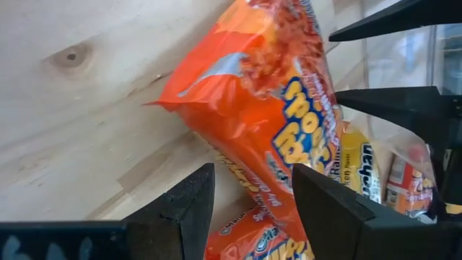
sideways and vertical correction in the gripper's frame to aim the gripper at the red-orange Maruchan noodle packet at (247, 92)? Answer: left by 0.004 m, then up by 0.036 m
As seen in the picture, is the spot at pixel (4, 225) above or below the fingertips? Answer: below
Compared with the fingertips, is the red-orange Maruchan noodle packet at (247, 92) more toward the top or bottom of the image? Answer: top
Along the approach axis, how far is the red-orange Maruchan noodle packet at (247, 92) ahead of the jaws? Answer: 0.006 m
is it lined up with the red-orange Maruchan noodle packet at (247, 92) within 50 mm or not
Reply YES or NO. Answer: YES
